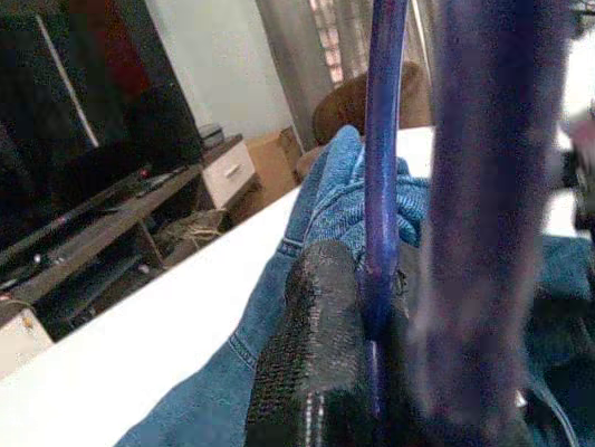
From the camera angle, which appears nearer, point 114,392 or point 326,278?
point 326,278

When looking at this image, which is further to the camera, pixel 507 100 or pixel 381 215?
pixel 381 215

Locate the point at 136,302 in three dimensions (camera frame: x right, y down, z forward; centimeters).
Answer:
(-23.5, 11.6, 66.6)

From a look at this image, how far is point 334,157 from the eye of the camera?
15.6cm

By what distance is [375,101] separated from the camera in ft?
0.25

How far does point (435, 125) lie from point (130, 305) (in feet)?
2.19

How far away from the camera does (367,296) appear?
0.08 metres

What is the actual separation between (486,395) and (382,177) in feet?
0.12

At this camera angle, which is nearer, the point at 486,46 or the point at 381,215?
the point at 486,46

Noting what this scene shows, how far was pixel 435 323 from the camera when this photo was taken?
0.210ft

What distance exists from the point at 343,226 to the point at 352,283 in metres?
0.05

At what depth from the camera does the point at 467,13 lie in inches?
2.19

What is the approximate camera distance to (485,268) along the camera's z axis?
0.195ft

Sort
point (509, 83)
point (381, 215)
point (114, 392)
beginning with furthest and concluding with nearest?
point (114, 392) → point (381, 215) → point (509, 83)

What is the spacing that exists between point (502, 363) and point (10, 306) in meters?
1.33

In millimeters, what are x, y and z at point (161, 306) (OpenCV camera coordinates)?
(-186, 114, 620)

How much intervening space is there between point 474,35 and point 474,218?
0.076ft

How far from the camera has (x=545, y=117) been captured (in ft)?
0.18

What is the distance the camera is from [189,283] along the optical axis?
659 mm

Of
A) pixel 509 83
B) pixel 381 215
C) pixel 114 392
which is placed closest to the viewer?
pixel 509 83

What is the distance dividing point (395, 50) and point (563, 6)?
0.03 meters

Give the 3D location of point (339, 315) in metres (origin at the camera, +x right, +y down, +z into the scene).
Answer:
(0.006, 0.014, 0.066)

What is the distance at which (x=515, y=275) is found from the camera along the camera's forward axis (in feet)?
0.20
